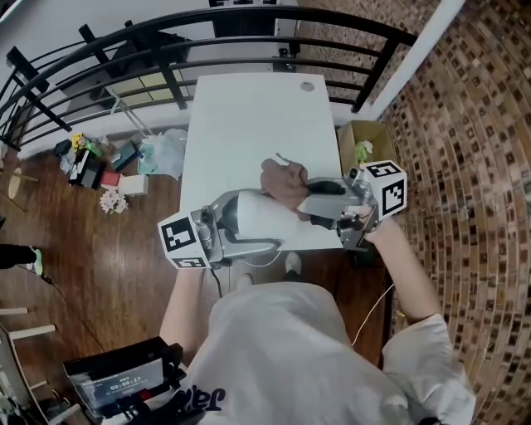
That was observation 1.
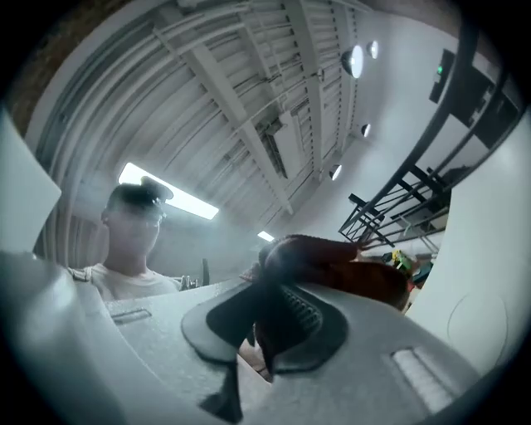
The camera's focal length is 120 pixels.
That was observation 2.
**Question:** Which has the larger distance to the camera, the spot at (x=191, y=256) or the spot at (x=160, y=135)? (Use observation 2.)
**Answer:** the spot at (x=191, y=256)

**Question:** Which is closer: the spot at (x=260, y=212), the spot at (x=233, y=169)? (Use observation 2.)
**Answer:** the spot at (x=233, y=169)

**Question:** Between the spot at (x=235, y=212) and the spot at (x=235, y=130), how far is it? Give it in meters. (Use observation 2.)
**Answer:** around 1.98 meters

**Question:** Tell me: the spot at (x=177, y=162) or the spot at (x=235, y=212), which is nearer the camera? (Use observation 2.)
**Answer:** the spot at (x=177, y=162)

